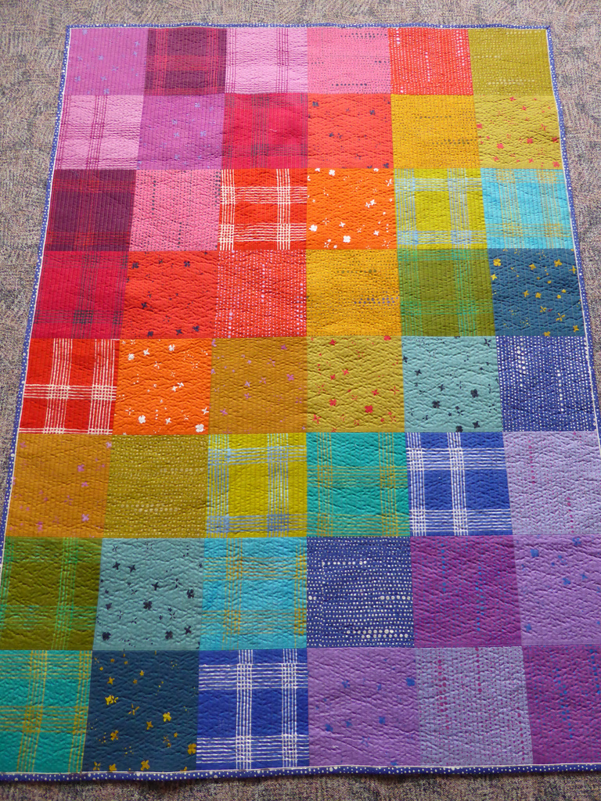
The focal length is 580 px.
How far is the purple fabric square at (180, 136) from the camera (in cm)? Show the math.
Edge pixels: (140, 131), (222, 131)
True span: about 21.4 cm
Span in pixels = 222 - 140 = 82 px
Distance from the camera = focal length * true span / span in pixels = 580 * 21.4 / 82 = 151.4 cm
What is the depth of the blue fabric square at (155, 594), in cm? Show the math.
Edge pixels: (148, 538), (148, 650)
True span: about 25.1 cm
Span in pixels = 650 - 538 = 112 px
Distance from the camera = focal length * true span / span in pixels = 580 * 25.1 / 112 = 130.0 cm
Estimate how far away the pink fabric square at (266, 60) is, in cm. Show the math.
Edge pixels: (226, 60), (307, 60)
True span: about 23.4 cm
Span in pixels = 307 - 226 = 81 px
Distance from the camera = focal length * true span / span in pixels = 580 * 23.4 / 81 = 167.6 cm
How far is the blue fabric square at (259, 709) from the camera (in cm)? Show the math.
Edge pixels: (252, 649), (252, 768)
True span: about 25.5 cm
Span in pixels = 768 - 649 = 119 px
Distance from the camera = focal length * true span / span in pixels = 580 * 25.5 / 119 = 124.3 cm
